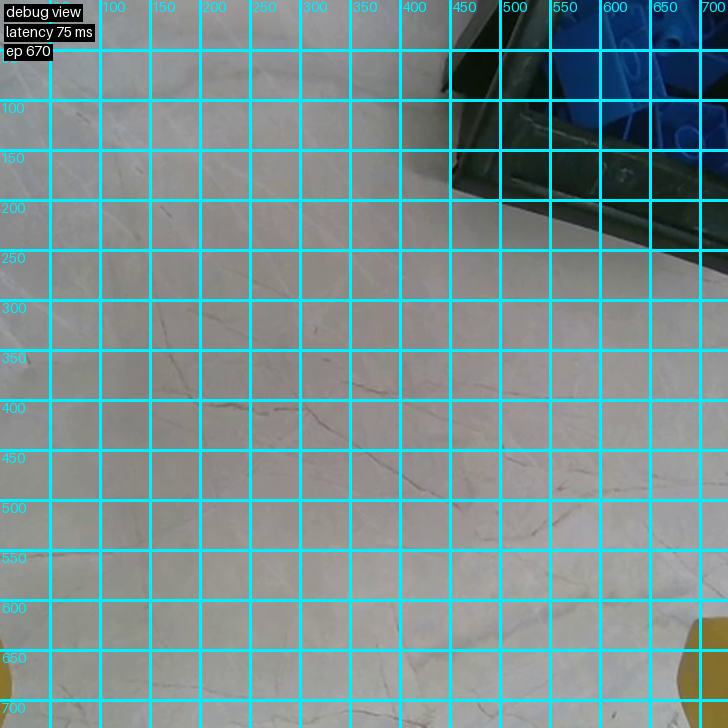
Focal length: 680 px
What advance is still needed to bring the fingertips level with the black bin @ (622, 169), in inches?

5.9 inches

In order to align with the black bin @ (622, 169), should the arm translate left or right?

Right

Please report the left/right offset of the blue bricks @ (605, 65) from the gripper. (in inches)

Right: 3.2 inches

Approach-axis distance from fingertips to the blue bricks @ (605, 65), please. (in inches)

6.4 inches

